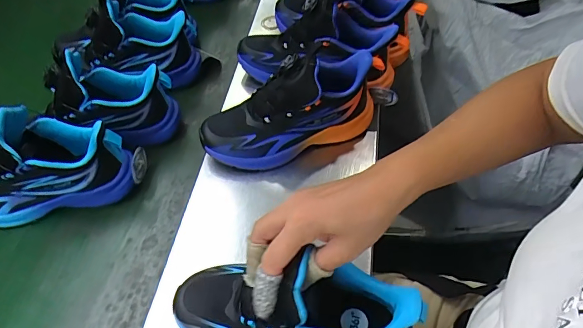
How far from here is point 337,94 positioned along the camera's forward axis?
0.50m

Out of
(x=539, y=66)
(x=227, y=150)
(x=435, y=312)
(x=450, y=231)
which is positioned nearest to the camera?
(x=539, y=66)

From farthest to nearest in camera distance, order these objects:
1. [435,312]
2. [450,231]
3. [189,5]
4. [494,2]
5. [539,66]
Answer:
1. [450,231]
2. [494,2]
3. [189,5]
4. [435,312]
5. [539,66]

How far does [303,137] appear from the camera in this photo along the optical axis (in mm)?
536

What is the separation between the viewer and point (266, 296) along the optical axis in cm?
31.2

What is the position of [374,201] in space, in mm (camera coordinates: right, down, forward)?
(63, 29, 308)

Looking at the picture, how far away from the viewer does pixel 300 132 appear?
0.53m

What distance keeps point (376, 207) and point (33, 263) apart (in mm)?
427

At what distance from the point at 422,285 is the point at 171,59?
49.2 cm

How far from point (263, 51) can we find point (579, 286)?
502mm

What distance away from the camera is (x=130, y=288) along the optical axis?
47.5 centimetres

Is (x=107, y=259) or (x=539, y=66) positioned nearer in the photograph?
(x=539, y=66)

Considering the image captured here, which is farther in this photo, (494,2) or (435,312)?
(494,2)

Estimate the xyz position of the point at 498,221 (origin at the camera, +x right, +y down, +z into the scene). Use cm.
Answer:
(56.0, 15.7, 108.9)

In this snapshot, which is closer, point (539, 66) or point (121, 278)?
point (539, 66)

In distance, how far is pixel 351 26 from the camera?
1.908ft

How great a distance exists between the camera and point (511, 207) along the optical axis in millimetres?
1063

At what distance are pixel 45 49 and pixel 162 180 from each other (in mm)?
437

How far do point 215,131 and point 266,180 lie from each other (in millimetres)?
94

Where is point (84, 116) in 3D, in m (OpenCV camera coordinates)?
(-0.267, -0.062, 0.520)

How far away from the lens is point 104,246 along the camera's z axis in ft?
1.68

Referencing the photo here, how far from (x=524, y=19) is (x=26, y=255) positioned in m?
1.16

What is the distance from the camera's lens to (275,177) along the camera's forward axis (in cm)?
53.9
